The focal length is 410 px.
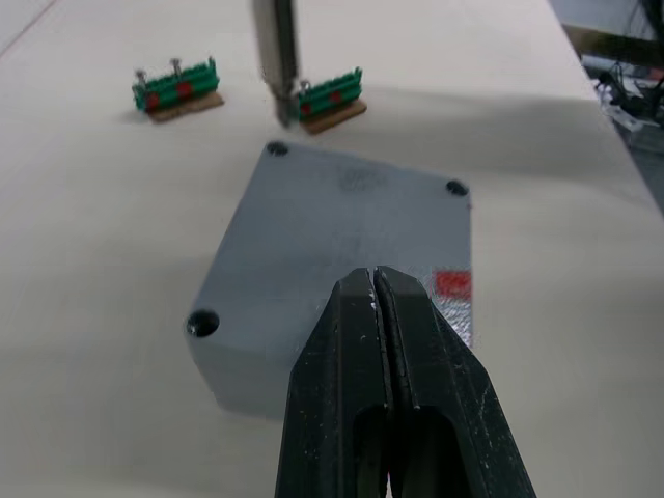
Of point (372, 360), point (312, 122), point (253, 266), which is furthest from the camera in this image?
point (312, 122)

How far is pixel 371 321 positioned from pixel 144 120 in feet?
0.69

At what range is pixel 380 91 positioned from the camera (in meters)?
0.27

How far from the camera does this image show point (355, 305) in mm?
79

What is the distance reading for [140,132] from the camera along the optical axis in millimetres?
222

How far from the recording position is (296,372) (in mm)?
66

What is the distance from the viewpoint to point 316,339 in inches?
2.86

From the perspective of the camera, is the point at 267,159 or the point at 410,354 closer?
the point at 410,354

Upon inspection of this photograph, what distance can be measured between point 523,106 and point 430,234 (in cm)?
21.7

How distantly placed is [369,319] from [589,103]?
318mm

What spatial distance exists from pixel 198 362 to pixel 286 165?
2.63 inches

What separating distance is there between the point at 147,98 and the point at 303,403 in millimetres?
209

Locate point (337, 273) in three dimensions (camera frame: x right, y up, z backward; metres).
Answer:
(0.001, -0.007, -0.110)

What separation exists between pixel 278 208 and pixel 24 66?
0.23 m

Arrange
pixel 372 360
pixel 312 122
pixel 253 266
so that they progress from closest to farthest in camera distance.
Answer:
pixel 372 360
pixel 253 266
pixel 312 122

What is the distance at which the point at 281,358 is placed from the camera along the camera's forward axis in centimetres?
9.4

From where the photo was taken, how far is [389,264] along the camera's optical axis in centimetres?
11.4

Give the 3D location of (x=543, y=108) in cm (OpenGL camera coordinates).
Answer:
(15.0, 10.0, -28.8)

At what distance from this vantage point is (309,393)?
0.203 feet

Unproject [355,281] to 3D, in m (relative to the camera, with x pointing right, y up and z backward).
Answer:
(0.005, -0.007, -0.093)

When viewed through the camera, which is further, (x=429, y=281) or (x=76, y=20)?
(x=76, y=20)

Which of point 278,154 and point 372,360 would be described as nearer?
point 372,360

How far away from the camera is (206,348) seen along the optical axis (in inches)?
3.96
